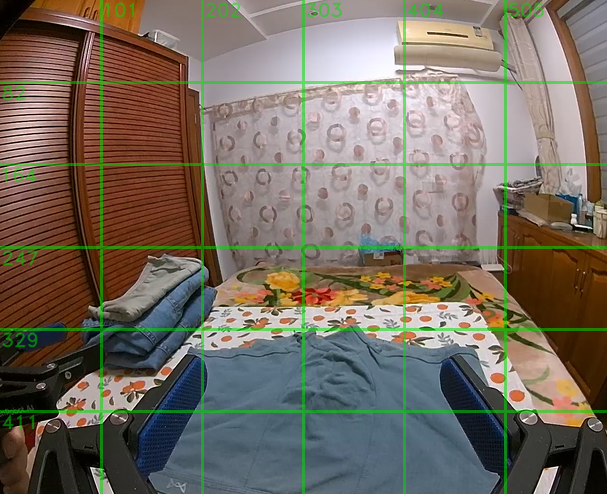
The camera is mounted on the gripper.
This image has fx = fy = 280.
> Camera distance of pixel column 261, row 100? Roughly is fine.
Approximately 2.2 m.
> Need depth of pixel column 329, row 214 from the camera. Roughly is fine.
It's roughly 2.3 m from the lens.
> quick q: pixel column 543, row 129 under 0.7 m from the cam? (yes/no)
no
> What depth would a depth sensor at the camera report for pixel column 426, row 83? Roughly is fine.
About 1.8 m from the camera.
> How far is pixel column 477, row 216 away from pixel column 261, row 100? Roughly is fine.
About 2.0 m apart.
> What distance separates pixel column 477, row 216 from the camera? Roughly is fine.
1.9 m from the camera.
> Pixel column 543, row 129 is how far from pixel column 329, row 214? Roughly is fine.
The distance is about 1.8 m.
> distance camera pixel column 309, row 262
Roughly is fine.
Its depth is about 2.4 m.
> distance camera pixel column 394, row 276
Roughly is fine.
The depth is 1.4 m.
